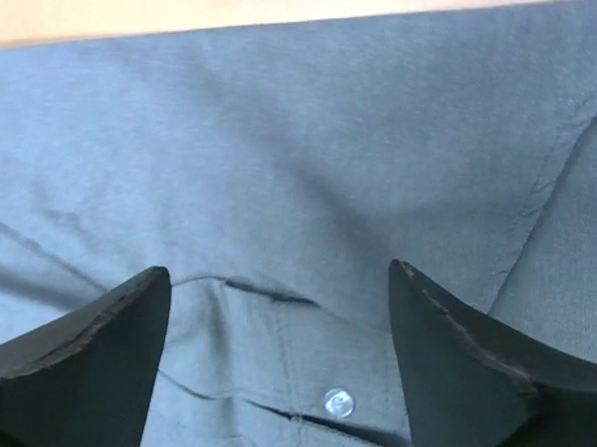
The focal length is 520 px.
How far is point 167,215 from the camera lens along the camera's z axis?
22.6 centimetres

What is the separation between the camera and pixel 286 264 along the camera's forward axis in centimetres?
20.4

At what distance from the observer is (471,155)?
16.1 cm

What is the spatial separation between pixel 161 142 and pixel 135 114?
17 millimetres

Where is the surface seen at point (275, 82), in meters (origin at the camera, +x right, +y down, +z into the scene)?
(-0.008, -0.051, 0.185)

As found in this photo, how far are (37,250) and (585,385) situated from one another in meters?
0.27

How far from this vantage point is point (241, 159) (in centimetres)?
20.1

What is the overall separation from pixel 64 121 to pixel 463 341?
0.21 m

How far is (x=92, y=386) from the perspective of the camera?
0.309ft

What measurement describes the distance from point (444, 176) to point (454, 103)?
0.077 feet

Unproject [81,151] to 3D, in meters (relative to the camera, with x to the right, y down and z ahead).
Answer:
(-0.101, -0.034, 0.237)

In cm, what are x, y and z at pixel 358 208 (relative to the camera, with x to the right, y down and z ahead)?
(2.1, -0.5, 18.5)

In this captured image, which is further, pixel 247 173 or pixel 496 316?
pixel 247 173

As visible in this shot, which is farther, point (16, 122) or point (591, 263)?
point (16, 122)

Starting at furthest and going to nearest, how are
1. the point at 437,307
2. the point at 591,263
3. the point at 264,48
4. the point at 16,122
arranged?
the point at 16,122
the point at 264,48
the point at 591,263
the point at 437,307

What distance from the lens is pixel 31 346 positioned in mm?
87

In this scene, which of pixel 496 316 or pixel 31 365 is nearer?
pixel 31 365

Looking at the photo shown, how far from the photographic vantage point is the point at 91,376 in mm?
93

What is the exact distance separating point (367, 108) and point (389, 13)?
3.1 centimetres

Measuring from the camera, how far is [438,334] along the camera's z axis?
99mm

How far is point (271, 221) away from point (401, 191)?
54 millimetres

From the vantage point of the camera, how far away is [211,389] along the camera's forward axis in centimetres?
23.6

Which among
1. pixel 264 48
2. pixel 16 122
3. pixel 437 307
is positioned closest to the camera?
pixel 437 307
